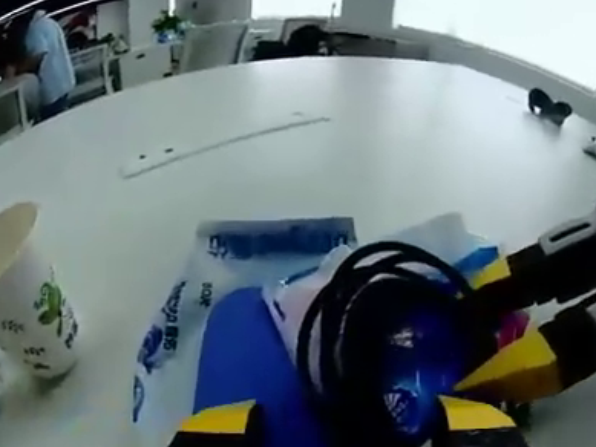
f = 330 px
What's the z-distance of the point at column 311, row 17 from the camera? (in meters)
around 3.01 metres
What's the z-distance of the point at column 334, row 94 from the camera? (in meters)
around 0.58 metres
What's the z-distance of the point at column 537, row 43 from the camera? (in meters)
around 1.49 metres
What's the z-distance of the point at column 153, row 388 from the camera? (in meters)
around 0.13 metres
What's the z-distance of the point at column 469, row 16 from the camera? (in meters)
around 1.80 metres
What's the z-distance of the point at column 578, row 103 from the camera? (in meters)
around 1.38 metres
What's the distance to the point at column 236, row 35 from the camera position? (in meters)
around 1.59 metres
